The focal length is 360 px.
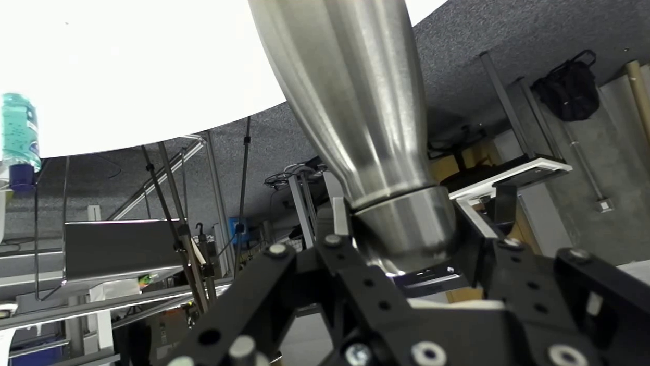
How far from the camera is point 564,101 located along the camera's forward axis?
103.55 inches

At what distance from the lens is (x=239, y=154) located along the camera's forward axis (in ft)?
8.161

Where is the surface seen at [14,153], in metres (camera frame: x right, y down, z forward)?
(-0.356, -0.034, 0.408)

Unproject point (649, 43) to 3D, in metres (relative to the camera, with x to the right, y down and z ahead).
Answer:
(2.282, -0.980, 2.530)

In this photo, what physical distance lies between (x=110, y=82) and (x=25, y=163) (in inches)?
5.32

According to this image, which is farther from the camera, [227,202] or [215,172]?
[227,202]

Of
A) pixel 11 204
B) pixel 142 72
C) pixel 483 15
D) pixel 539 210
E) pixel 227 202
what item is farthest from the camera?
pixel 227 202

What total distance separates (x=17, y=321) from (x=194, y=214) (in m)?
2.244

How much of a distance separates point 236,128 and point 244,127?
0.048 metres

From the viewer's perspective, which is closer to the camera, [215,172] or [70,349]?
[215,172]

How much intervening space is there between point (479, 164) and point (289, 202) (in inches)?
78.46

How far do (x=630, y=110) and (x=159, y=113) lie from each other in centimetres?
361.2

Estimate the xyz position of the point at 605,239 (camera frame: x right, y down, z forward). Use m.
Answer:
(2.094, 0.422, 2.678)

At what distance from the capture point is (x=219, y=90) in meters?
0.526

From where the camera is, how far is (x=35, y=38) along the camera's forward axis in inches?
14.36

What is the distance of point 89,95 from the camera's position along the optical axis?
0.465 metres

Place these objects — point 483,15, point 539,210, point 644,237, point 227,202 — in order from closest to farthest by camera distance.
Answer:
point 483,15 → point 644,237 → point 539,210 → point 227,202

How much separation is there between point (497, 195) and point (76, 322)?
11.773 ft

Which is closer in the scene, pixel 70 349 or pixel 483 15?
pixel 483 15

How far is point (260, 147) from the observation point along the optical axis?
8.127 feet

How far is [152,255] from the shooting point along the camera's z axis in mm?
1911

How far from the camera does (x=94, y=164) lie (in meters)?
2.119

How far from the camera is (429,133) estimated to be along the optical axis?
3101mm
